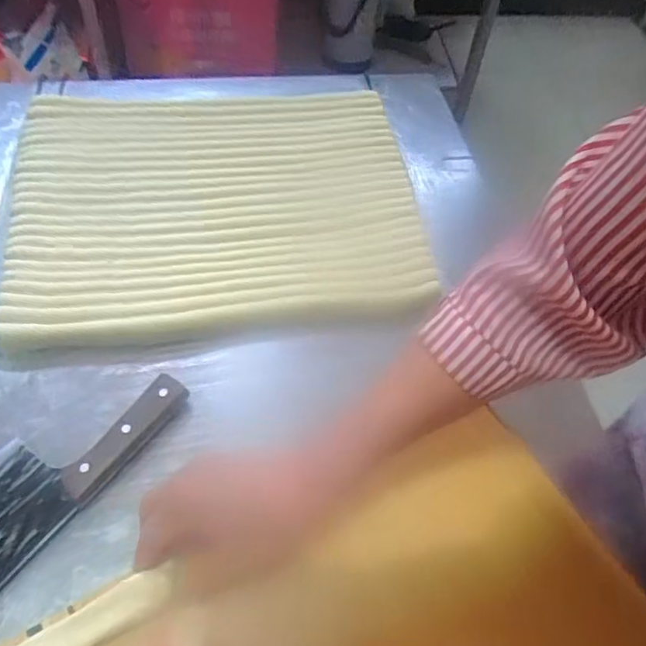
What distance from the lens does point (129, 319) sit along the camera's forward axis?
1.768ft

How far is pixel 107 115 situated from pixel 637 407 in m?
0.655

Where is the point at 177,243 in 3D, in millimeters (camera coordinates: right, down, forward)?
(-143, -79, 592)

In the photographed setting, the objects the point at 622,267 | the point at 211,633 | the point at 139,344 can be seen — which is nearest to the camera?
the point at 622,267

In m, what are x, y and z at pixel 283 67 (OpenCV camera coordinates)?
(-0.150, -0.983, 2.241)

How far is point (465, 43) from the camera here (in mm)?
2300

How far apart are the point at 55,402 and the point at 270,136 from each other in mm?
377

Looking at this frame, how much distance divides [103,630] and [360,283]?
0.351m

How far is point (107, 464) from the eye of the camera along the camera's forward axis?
46.7cm

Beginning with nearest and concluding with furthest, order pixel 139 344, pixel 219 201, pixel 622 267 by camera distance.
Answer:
pixel 622 267, pixel 139 344, pixel 219 201

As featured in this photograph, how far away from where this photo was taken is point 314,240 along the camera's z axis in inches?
23.89

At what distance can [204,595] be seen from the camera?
0.416 meters

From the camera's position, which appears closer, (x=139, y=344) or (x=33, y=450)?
(x=33, y=450)

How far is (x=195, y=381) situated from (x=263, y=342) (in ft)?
0.233

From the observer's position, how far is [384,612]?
1.417ft

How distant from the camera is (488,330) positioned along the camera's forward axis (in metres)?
0.362

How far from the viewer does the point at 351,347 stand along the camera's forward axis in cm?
55.6

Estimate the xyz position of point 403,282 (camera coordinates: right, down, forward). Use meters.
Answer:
(0.081, -0.041, 0.585)

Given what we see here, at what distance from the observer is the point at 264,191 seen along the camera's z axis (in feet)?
2.102

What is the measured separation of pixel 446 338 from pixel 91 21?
1.651 m

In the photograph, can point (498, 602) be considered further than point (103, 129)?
No

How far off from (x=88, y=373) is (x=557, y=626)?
1.399ft
